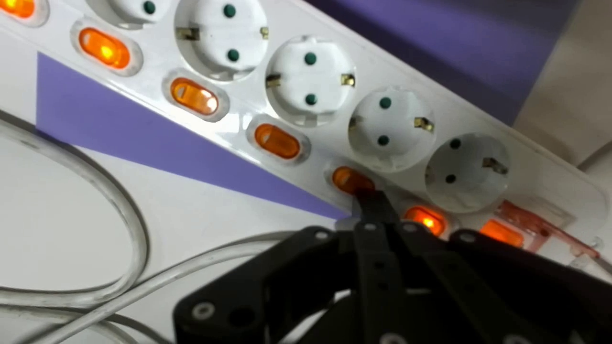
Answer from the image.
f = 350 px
Give your best guess for how wide the dark orange switch located at (348, 178) is.
Edge to edge, the dark orange switch located at (348, 178) spans 0.7 in.
The dark orange switch located at (348, 178) — depth?
The distance between the lens and the dark orange switch located at (348, 178) is 6.6 in.
